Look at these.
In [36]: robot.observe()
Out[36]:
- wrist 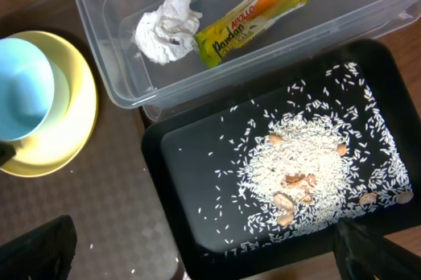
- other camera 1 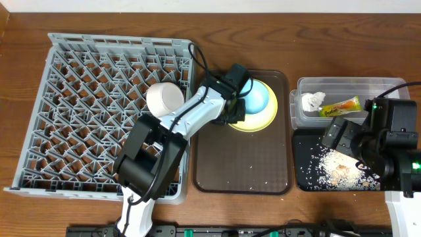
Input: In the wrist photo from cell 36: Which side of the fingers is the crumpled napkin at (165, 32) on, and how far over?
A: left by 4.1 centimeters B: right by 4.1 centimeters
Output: A: left by 4.1 centimeters
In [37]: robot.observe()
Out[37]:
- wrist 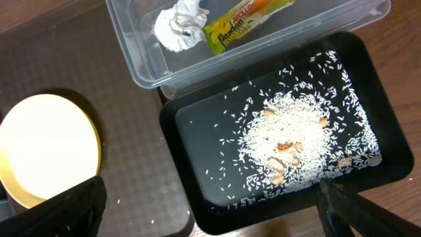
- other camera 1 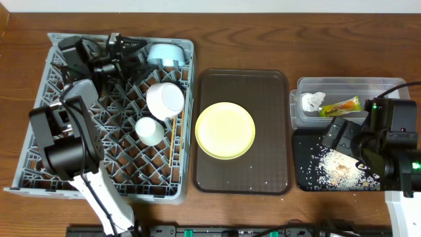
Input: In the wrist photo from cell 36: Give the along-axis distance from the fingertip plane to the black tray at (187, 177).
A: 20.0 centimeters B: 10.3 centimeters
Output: A: 20.0 centimeters
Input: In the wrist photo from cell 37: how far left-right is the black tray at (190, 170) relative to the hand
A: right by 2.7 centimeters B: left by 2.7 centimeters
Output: B: left by 2.7 centimeters
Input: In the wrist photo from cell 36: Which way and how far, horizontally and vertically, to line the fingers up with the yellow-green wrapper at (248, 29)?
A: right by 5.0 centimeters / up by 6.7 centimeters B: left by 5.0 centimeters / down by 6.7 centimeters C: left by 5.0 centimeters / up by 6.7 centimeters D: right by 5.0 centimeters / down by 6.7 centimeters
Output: A: right by 5.0 centimeters / up by 6.7 centimeters
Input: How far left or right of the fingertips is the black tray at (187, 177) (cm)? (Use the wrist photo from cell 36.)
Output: left by 1.8 centimeters
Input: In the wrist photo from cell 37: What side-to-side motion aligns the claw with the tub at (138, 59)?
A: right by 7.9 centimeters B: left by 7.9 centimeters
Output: B: left by 7.9 centimeters
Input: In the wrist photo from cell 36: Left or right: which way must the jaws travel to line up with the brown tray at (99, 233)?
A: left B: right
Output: A: left
